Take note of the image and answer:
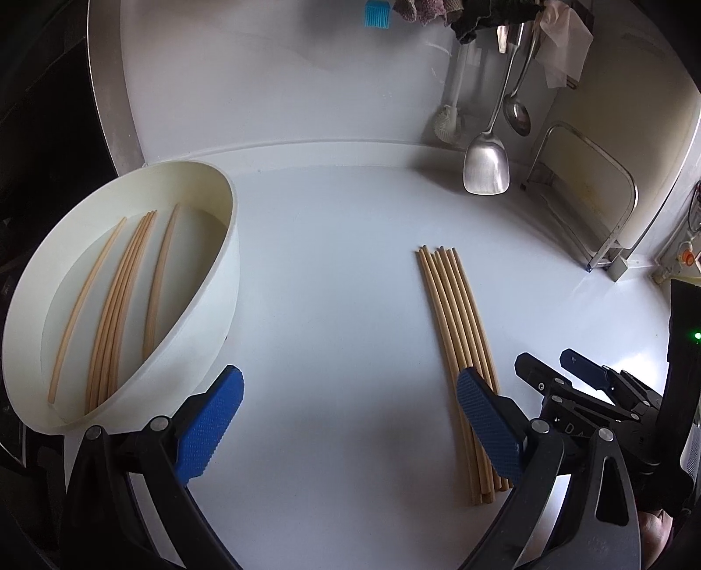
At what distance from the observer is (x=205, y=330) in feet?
0.455

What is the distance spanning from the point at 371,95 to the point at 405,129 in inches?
3.02

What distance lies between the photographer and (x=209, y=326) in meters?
0.142

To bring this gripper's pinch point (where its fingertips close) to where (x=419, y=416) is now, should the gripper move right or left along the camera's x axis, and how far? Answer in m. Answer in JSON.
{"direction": "right", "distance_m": 0.048}

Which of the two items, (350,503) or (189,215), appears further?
(189,215)

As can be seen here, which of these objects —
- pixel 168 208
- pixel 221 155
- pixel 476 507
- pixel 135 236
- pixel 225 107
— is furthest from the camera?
pixel 221 155

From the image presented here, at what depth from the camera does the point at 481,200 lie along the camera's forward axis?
35.6 cm

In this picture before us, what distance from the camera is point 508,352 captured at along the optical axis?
0.673 feet

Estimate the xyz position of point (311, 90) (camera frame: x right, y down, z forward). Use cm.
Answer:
(-5.2, -27.1, 28.2)

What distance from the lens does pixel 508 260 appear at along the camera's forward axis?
27.8 cm

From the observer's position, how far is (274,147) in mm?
333

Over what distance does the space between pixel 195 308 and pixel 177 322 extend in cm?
1.2

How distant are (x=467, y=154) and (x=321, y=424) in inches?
14.30

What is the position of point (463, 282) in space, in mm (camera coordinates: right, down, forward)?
(110, -11, 245)

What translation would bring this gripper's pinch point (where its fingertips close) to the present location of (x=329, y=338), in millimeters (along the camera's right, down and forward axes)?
(-16, 0, 73)

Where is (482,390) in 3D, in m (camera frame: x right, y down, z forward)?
(0.050, 0.036, 0.088)

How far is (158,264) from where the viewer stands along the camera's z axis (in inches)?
7.84

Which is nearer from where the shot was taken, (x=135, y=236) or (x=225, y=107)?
(x=135, y=236)

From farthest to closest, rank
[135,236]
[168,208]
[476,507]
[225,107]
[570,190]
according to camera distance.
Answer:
1. [570,190]
2. [225,107]
3. [168,208]
4. [135,236]
5. [476,507]

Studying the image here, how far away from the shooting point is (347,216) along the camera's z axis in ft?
0.972

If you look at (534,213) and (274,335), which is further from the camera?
(534,213)

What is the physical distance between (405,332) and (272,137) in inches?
12.57

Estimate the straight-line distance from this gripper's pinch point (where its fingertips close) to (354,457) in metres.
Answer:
0.073

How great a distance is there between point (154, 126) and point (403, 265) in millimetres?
399

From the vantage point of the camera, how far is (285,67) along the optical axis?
0.248 m

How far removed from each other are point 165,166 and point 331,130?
9.13 inches

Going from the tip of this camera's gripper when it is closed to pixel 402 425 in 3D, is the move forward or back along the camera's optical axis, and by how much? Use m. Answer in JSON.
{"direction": "forward", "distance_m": 0.035}
